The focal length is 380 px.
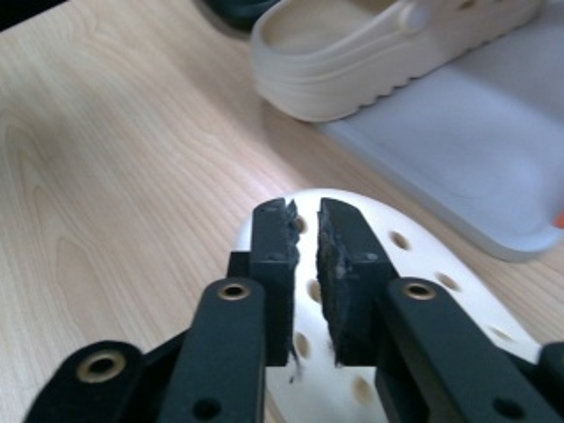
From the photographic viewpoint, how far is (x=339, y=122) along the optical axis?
0.266 m

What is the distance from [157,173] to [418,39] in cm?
20.0

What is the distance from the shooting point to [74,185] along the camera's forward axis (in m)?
0.280

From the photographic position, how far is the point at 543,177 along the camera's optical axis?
0.225 metres

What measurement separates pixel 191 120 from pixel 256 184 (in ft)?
0.287

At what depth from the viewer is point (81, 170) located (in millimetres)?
288

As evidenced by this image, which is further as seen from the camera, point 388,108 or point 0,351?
point 388,108

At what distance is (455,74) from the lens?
0.931ft

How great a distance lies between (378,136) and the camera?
25.9cm

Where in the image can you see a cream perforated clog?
[448, 265]

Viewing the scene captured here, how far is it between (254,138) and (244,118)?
23mm

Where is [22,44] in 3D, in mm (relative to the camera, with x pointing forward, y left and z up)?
(403, 281, 180)

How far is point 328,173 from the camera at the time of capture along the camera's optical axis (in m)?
0.259

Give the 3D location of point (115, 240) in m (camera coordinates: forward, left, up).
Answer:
(0.249, 0.110, -0.019)

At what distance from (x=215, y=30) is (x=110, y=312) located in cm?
27.9

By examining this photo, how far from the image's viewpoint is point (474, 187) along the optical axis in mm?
227

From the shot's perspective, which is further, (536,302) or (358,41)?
(358,41)
